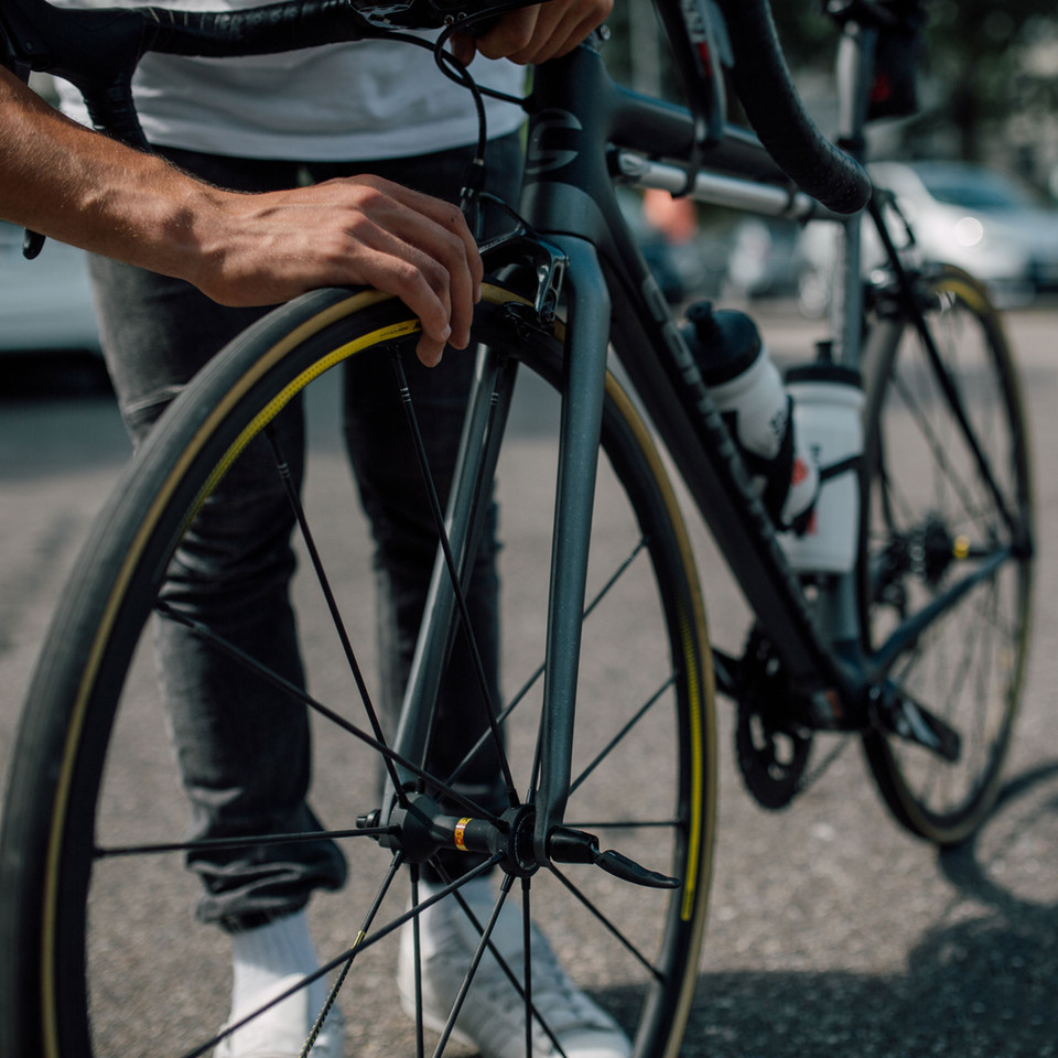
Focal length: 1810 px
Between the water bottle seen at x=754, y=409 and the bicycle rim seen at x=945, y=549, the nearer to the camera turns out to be the water bottle.
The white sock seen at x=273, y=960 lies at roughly 151 cm from the camera.
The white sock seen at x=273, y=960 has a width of 8 cm.
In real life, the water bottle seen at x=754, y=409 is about 22 cm long.
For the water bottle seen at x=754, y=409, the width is 6 cm.
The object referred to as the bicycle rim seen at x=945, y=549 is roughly 67 cm long.
